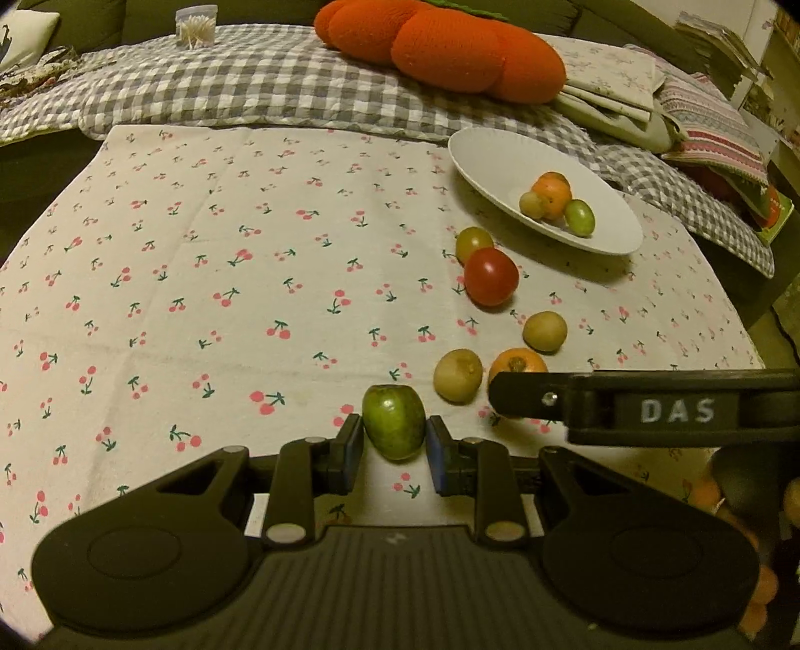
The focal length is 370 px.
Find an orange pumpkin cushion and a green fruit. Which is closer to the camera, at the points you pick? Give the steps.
Orange pumpkin cushion: at (445, 50), depth ≈ 31.4 cm
Green fruit: at (394, 421), depth ≈ 14.5 cm
Depths: 14.5 < 31.4
Closer: green fruit
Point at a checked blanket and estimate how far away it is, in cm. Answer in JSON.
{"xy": [250, 90], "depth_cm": 32.6}
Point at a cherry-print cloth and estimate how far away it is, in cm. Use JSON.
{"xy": [225, 280], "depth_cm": 21.7}
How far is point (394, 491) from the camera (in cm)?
16.1
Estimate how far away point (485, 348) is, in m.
0.22
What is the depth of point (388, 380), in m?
0.20
